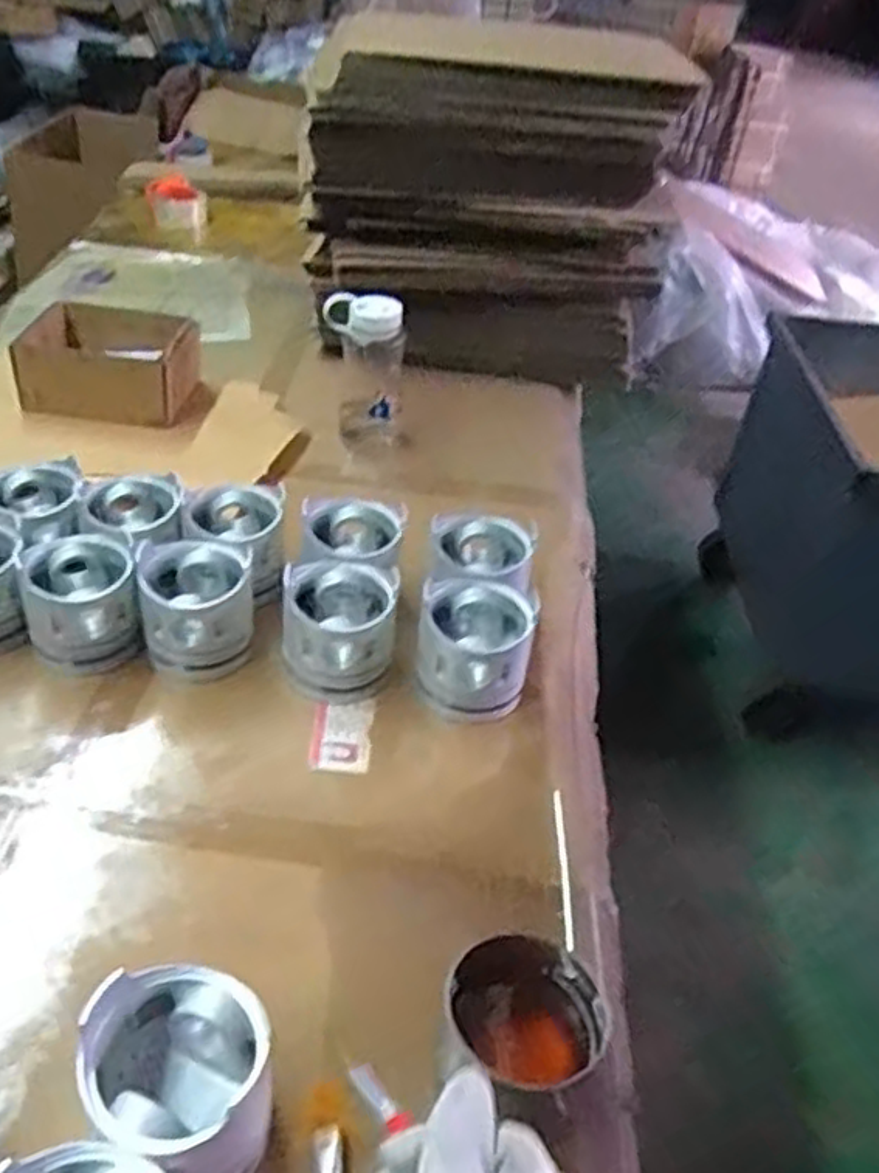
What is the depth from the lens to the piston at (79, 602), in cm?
91.4
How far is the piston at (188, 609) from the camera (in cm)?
91.1
